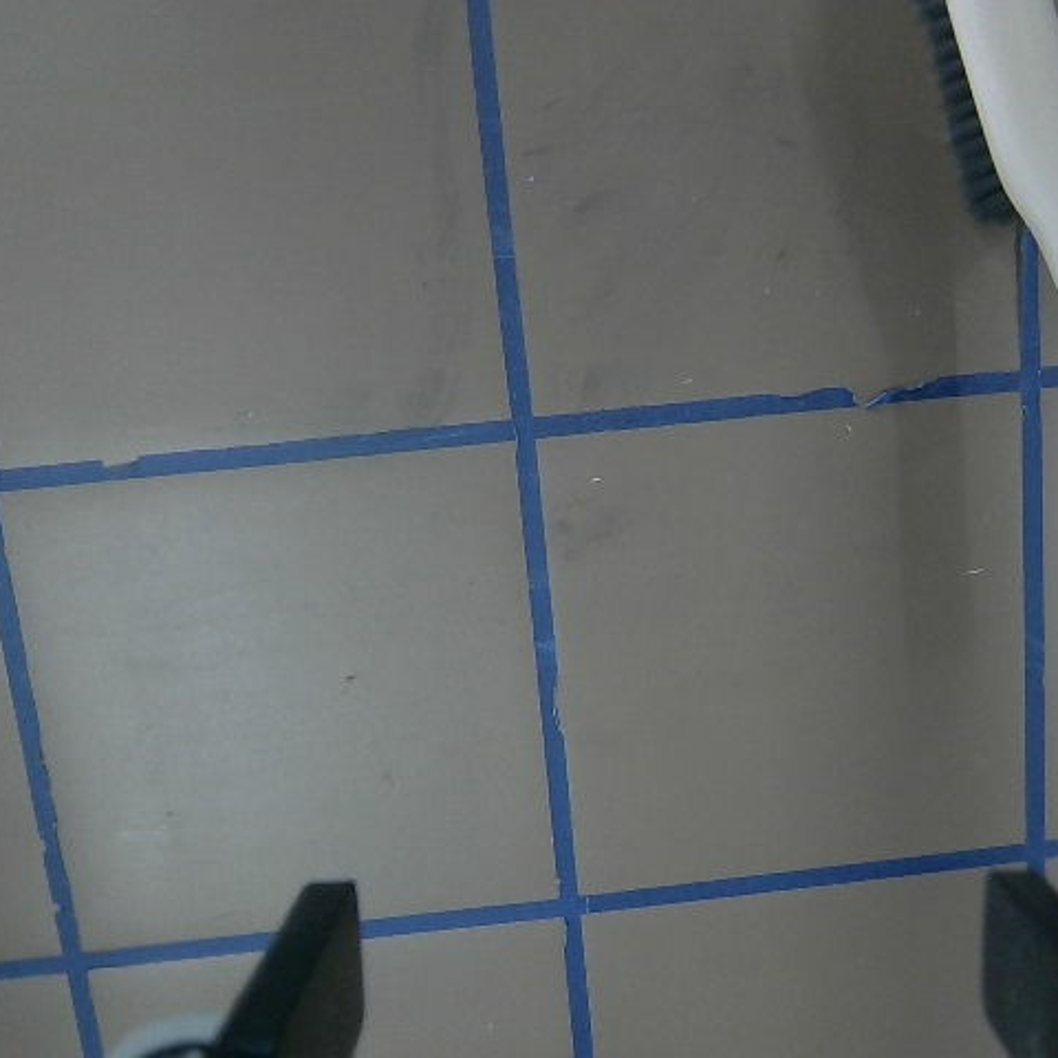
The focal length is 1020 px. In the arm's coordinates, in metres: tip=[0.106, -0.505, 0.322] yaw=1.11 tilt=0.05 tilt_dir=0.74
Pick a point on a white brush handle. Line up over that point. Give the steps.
White brush handle: at (1010, 38)
Going straight down, the gripper lands at: (587, 576)
Offset right in the image ≈ 0.169 m
Offset up in the image ≈ 0.220 m
Image right, in the arm's axes = (cos(yaw), sin(yaw)) = (cos(1.11), sin(1.11)) = (0.445, 0.896)
Image up, in the arm's axes = (-sin(yaw), cos(yaw)) = (-0.896, 0.445)
Move = offset right × image right + offset up × image up = 0.169 × (0.445, 0.896) + 0.220 × (-0.896, 0.445) = (-0.122, 0.249) m
New position = tip + move = (0.106, -0.505) + (-0.122, 0.249) = (-0.016, -0.256) m
Length of the move = √((-0.122)² + 0.249²) = 0.277 m
Lined up before the move (within 0.02 m)? 0.277 ≥ 0.02, so no
